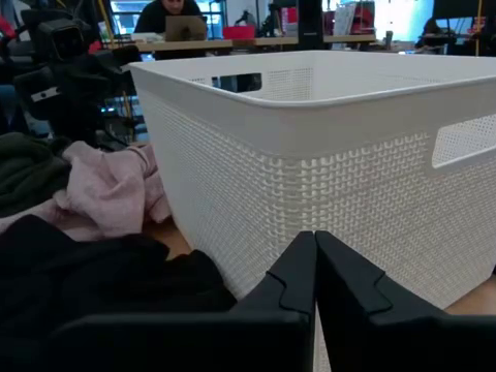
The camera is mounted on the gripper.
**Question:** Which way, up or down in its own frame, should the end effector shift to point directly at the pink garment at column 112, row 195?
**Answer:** down

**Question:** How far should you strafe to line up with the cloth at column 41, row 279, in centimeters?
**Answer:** 21.7 to the left

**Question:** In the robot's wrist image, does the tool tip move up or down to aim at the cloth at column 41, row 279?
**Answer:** down

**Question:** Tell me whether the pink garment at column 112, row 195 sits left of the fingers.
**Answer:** Yes.

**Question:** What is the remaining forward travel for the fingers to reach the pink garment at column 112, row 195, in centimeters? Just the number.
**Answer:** 29.5

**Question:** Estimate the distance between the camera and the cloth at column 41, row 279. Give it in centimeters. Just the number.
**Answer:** 28.6

